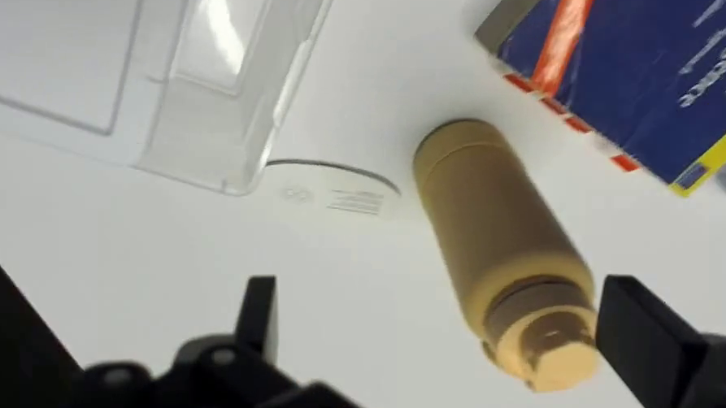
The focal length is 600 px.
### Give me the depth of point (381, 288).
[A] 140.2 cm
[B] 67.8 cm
[B] 67.8 cm

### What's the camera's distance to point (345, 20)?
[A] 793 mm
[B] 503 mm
[B] 503 mm

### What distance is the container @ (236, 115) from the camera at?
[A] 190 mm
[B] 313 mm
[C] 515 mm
[C] 515 mm

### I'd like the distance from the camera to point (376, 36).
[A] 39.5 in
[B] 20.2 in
[B] 20.2 in

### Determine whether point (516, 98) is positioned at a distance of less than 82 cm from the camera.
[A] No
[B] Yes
[B] Yes

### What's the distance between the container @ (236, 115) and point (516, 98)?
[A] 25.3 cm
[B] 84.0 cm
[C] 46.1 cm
[A] 25.3 cm

